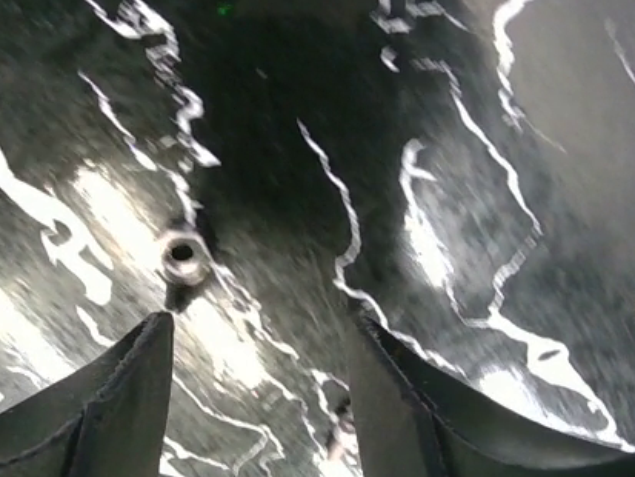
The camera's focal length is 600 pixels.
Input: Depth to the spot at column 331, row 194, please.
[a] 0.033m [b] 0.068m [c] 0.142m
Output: c
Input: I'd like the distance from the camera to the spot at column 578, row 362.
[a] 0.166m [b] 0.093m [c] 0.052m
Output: a
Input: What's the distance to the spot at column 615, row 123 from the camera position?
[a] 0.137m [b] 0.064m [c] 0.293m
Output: a
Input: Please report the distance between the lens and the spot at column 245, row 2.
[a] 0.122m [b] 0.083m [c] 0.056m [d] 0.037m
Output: a
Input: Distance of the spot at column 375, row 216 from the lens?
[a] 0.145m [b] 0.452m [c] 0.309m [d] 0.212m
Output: a
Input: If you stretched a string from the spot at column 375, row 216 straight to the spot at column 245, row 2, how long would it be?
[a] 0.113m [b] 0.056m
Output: b
